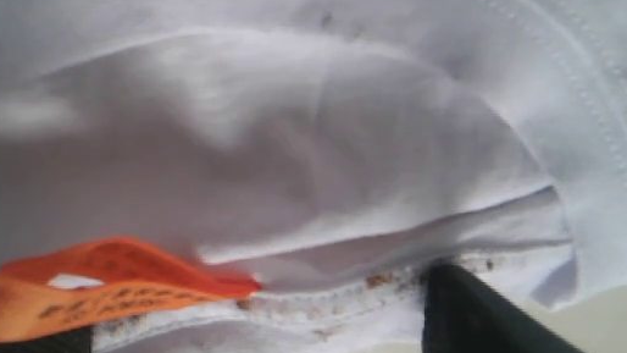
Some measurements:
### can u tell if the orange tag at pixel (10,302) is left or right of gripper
left

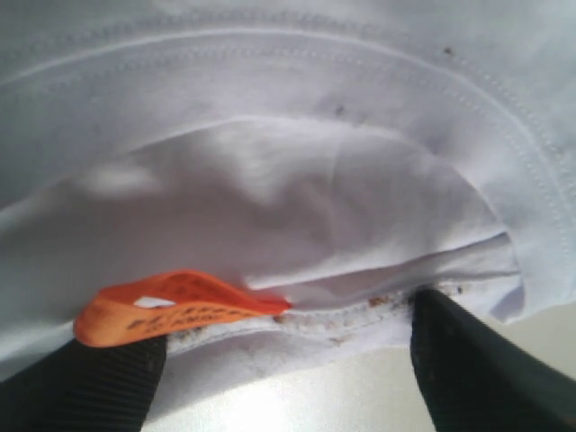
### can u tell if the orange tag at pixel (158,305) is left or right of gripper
left

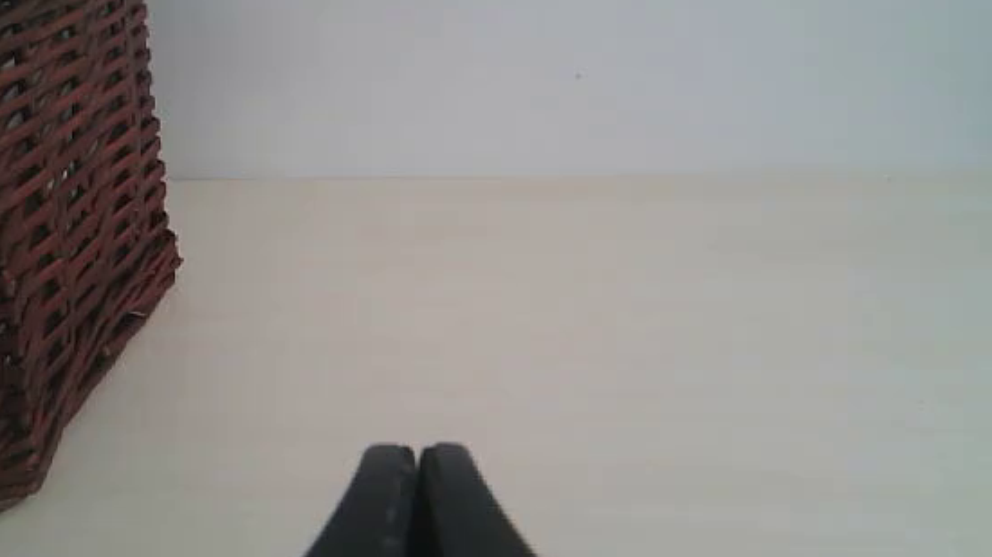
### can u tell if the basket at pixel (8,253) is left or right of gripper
left

